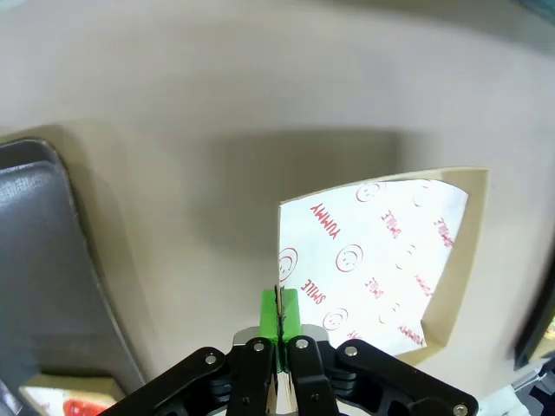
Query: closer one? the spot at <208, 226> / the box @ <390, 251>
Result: box @ <390, 251>
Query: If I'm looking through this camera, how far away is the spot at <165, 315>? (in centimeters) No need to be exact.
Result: 24
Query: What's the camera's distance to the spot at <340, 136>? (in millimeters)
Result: 201
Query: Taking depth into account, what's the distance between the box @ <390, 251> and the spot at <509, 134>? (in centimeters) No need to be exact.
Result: 17
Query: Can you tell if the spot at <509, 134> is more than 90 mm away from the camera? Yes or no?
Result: Yes
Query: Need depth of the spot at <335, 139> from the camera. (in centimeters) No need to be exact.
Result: 20
